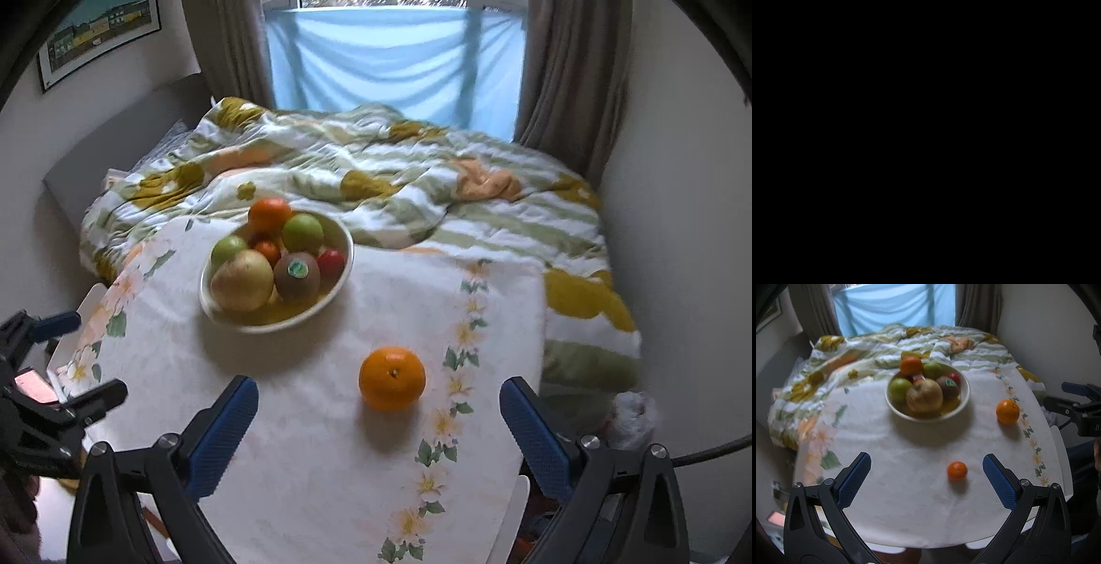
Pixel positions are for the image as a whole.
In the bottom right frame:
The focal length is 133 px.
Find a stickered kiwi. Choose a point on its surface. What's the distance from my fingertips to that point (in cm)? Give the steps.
Where the fingertips would meet: at (927, 450), depth ~ 13.1 cm
Stickered kiwi: at (948, 387), depth ~ 27.7 cm
Ahead = object depth - fingertip depth = 27.7 - 13.1 = 14.6 cm
Right of the fingertips ~ 4.5 cm
Down from the fingertips ~ -9.5 cm
Straight-line distance = sqrt(ahead**2 + right**2 + down**2) = sqrt(14.6**2 + 4.5**2 + (-9.5)**2) = 18.0 cm
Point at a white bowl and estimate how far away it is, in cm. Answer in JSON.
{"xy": [964, 404], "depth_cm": 26.4}
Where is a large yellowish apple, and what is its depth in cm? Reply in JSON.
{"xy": [924, 396], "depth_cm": 23.4}
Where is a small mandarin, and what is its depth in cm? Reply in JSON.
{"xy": [957, 471], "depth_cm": 19.8}
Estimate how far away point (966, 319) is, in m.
1.05
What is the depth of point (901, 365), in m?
0.30
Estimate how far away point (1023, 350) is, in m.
0.75
